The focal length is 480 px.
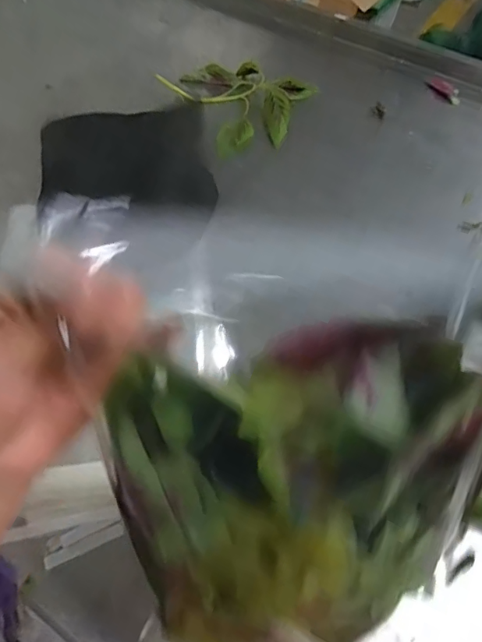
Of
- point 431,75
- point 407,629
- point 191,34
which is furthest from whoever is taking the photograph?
point 191,34

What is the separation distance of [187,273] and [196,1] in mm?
701

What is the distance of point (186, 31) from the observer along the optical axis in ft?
3.39

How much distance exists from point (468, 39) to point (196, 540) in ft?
6.60

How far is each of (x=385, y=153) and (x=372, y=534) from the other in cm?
75.0

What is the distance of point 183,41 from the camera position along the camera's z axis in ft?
3.40

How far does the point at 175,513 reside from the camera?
0.19 m

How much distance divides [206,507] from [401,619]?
0.38 meters

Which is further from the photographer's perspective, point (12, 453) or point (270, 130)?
point (270, 130)

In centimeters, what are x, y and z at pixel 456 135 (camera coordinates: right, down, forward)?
(36.5, -31.5, 81.5)

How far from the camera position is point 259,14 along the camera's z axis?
1.01 metres

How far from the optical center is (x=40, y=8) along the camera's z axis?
1.01 metres

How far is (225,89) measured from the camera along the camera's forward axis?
0.90m

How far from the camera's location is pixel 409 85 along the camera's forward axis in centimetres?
89.6

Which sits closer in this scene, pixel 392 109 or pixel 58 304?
pixel 58 304

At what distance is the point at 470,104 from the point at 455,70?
0.11 meters

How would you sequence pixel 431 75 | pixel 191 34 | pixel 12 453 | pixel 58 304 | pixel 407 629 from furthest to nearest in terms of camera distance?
1. pixel 191 34
2. pixel 431 75
3. pixel 407 629
4. pixel 12 453
5. pixel 58 304

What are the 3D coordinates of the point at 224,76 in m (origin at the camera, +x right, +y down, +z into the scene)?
(-0.031, -0.454, 0.895)

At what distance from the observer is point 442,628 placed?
443 mm

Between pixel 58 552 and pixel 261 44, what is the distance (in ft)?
3.04

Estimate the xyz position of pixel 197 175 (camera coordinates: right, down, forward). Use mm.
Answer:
(-70, -236, 783)

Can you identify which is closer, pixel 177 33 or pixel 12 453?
pixel 12 453

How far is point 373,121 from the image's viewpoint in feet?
2.75
